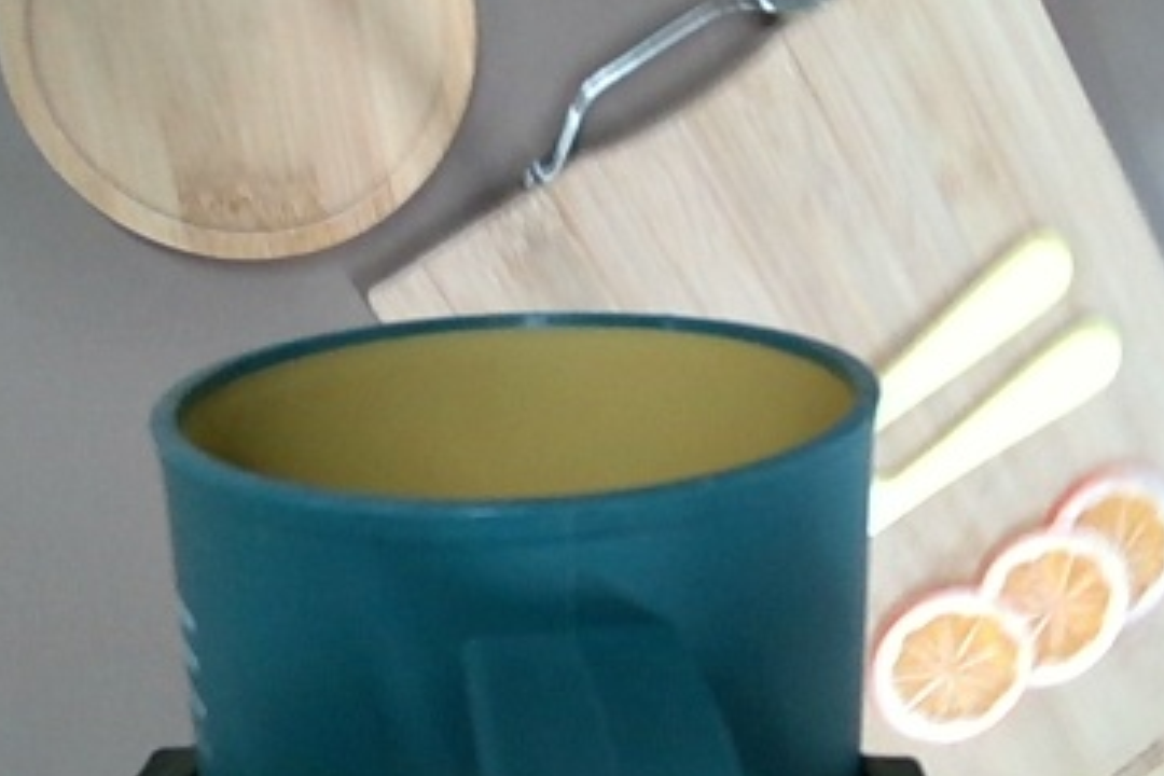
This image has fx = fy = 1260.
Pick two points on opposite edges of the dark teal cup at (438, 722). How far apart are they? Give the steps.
Physical size ≈ 6.8 cm
Endpoints: (195, 722), (858, 722)
Apparent size = 858 − 195 = 663 px
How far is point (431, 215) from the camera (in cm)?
39.7
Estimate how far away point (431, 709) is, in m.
0.108
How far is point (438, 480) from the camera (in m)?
0.168
